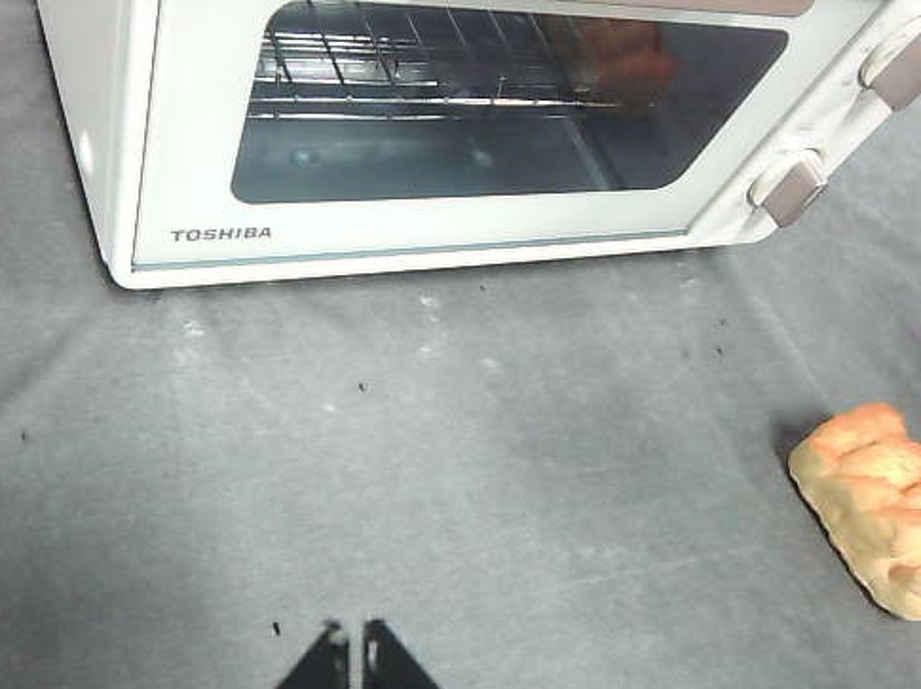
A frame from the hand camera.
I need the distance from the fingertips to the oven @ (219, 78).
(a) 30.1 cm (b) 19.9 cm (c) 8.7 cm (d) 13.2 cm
(b) 19.9 cm
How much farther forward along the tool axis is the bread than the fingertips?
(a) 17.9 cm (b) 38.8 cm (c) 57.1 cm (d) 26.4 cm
(d) 26.4 cm
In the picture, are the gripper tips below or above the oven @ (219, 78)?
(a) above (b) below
(b) below
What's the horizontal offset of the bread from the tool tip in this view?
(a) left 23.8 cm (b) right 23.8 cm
(b) right 23.8 cm
